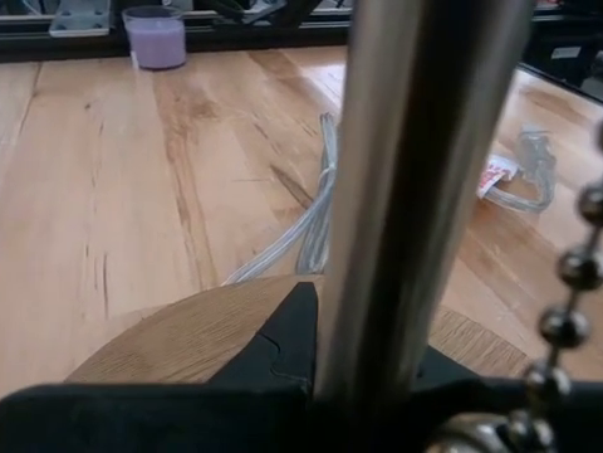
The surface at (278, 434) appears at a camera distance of 3.7 centimeters.
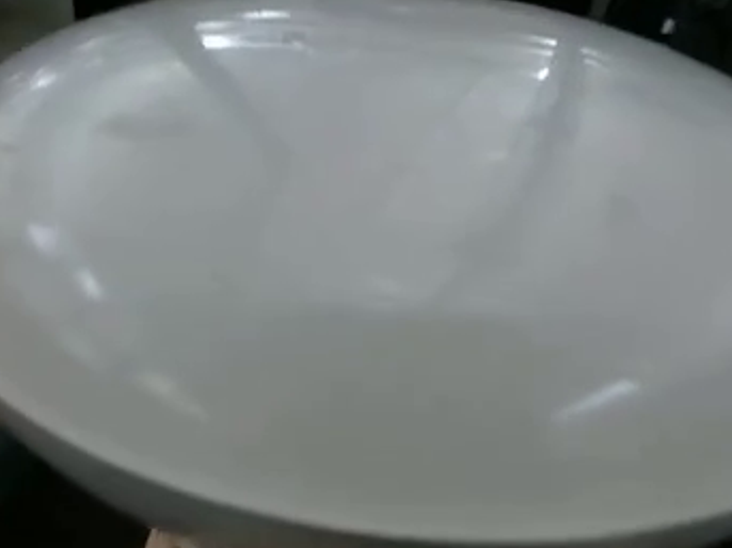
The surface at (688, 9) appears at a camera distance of 25.1 centimeters.
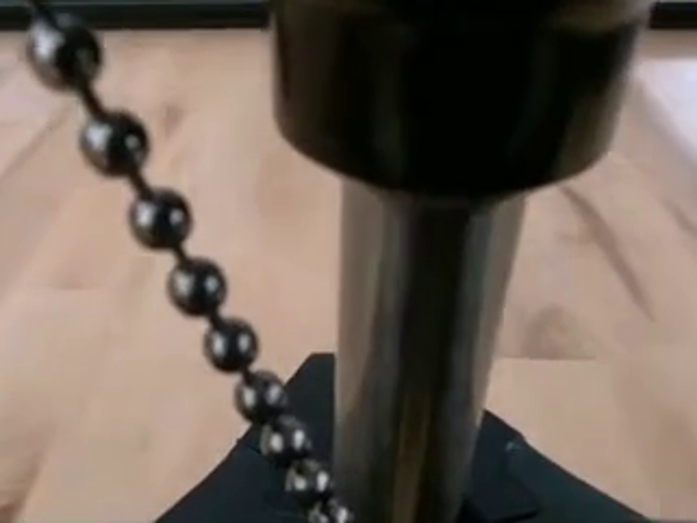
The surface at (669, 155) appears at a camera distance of 35.0 centimeters.
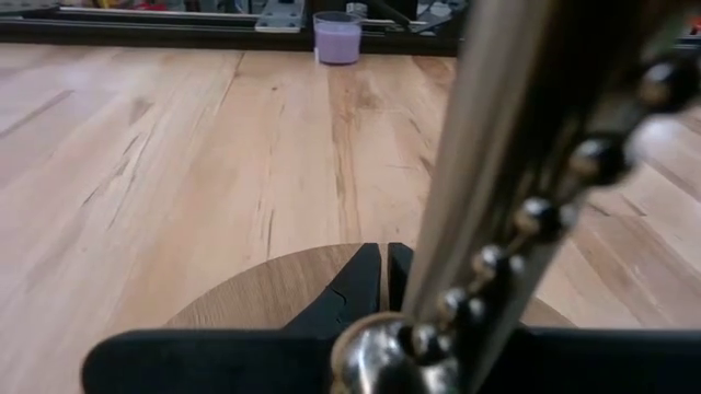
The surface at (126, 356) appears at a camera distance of 3.6 centimeters.
